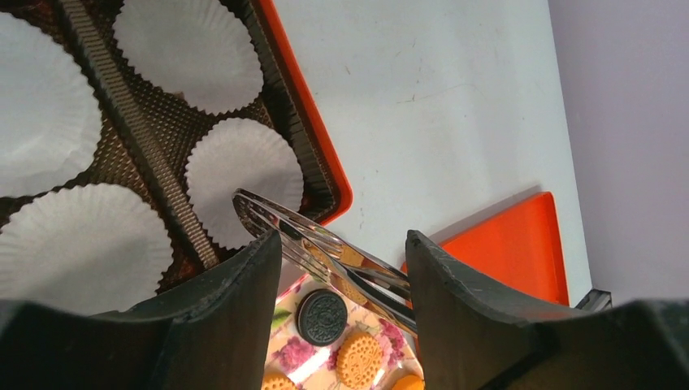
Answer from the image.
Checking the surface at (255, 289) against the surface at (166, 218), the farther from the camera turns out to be the surface at (166, 218).
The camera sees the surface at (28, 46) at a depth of 189 millimeters.
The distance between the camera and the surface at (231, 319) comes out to 84 millimeters.
